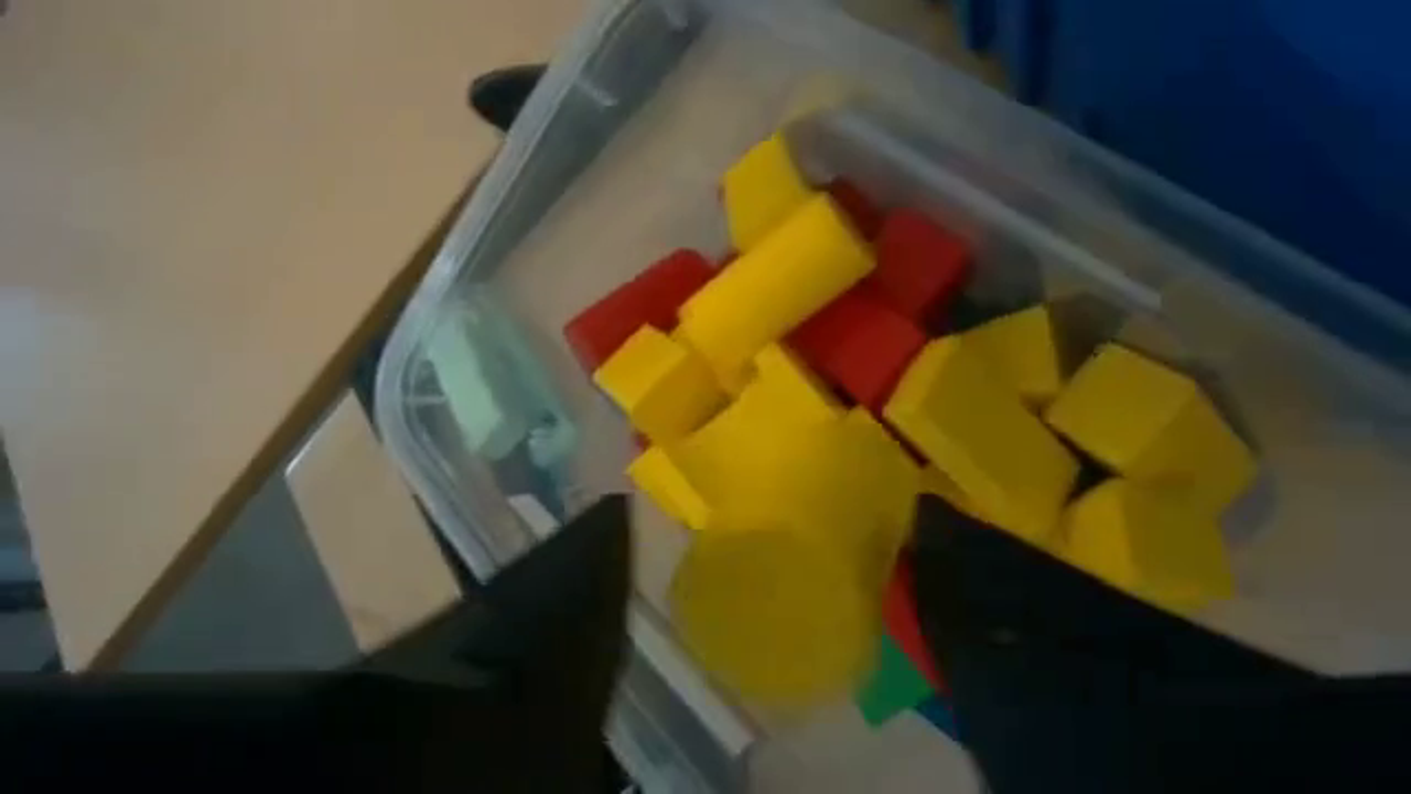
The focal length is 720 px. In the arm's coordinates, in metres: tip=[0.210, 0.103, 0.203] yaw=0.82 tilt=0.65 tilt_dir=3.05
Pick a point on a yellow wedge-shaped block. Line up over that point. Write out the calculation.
Yellow wedge-shaped block: at (1143, 541)
Spot straight below the gripper: (946, 516)
Error right in the image ≈ 0.061 m
Error up in the image ≈ -0.006 m
Image right, in the arm's axes = (cos(yaw), sin(yaw)) = (cos(0.82), sin(0.82)) = (0.682, 0.731)
Image up, in the arm's axes = (-sin(yaw), cos(yaw)) = (-0.731, 0.682)
Move = error right · image right + error up · image up = 0.061 · (0.682, 0.731) + (-0.006) · (-0.731, 0.682) = (0.046, 0.040) m
New position = tip + move = (0.210, 0.103) + (0.046, 0.040) = (0.256, 0.143) m
Distance to move = √(0.046² + 0.040²) = 0.061 m
Already lined up (within 0.02 m)? 0.061 ≥ 0.02, so no
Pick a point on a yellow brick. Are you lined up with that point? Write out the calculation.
Yellow brick: at (653, 376)
Spot straight below the gripper: (946, 516)
Error right in the image ≈ -0.081 m
Error up in the image ≈ 0.047 m
Image right, in the arm's axes = (cos(yaw), sin(yaw)) = (cos(0.82), sin(0.82)) = (0.682, 0.731)
Image up, in the arm's axes = (-sin(yaw), cos(yaw)) = (-0.731, 0.682)
Move = error right · image right + error up · image up = -0.081 · (0.682, 0.731) + 0.047 · (-0.731, 0.682) = (-0.090, -0.027) m
New position = tip + move = (0.210, 0.103) + (-0.090, -0.027) = (0.120, 0.076) m
Distance to move = √((-0.090)² + (-0.027)²) = 0.094 m
Lined up (within 0.02 m)? 0.094 ≥ 0.02, so no
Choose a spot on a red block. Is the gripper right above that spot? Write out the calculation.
Red block: at (644, 301)
Spot straight below the gripper: (946, 516)
Error right in the image ≈ -0.100 m
Error up in the image ≈ 0.083 m
Image right, in the arm's axes = (cos(yaw), sin(yaw)) = (cos(0.82), sin(0.82)) = (0.682, 0.731)
Image up, in the arm's axes = (-sin(yaw), cos(yaw)) = (-0.731, 0.682)
Move = error right · image right + error up · image up = -0.100 · (0.682, 0.731) + 0.083 · (-0.731, 0.682) = (-0.129, -0.016) m
New position = tip + move = (0.210, 0.103) + (-0.129, -0.016) = (0.081, 0.087) m
Distance to move = √((-0.129)² + (-0.016)²) = 0.130 m
Lined up (within 0.02 m)? 0.130 ≥ 0.02, so no
